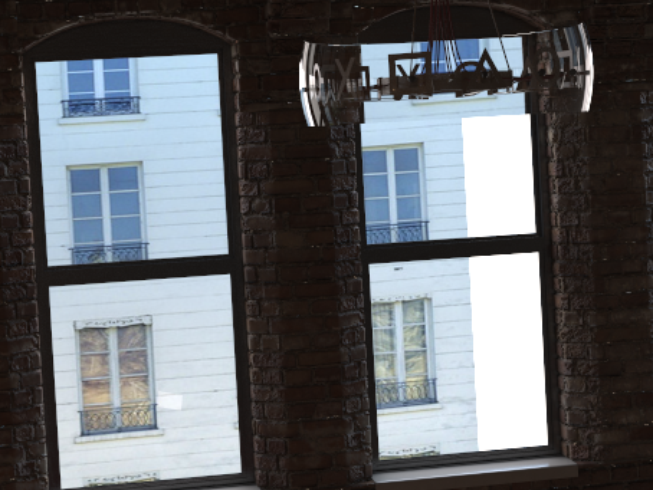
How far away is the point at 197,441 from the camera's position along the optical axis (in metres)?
5.85

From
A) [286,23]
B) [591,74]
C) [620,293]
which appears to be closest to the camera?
[591,74]

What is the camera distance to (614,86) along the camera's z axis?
5.94 meters

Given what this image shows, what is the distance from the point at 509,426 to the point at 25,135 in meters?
2.63

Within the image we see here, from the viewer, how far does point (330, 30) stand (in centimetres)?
560

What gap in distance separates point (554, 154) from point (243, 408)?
1853mm

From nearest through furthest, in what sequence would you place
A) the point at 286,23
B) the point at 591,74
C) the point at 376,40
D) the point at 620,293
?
1. the point at 376,40
2. the point at 591,74
3. the point at 286,23
4. the point at 620,293

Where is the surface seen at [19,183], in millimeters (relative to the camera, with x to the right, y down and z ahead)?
(-1339, -268, 5477)

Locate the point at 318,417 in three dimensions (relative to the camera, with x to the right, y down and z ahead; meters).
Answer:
(-0.04, 0.77, 5.78)

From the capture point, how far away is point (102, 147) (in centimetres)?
568

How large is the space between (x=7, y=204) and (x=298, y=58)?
4.67 feet

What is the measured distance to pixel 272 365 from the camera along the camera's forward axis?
5.74 meters

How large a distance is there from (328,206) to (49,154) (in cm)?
127

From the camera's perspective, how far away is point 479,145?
19.8 feet

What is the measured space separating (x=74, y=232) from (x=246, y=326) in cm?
89

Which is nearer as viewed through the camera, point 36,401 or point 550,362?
point 36,401

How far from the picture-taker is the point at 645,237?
6.01 meters

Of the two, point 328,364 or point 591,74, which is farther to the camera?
point 328,364

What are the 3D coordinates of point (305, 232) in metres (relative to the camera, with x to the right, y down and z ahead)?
(-0.09, -0.06, 5.70)

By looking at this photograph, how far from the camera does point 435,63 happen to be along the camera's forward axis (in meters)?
3.19

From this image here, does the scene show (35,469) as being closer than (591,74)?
No

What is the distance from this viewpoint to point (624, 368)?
6.05 meters

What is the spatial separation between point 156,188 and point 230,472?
1.34m
